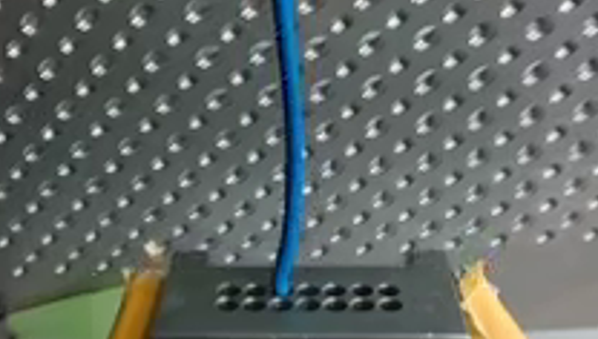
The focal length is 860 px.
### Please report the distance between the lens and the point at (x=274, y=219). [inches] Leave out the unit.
15.0

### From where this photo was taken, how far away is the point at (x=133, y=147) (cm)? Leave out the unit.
35.6

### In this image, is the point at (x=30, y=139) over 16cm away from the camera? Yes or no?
yes

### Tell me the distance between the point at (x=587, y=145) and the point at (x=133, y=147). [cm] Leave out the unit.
18.5

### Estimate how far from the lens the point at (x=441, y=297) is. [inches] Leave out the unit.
4.6

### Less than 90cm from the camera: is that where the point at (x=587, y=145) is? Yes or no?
yes

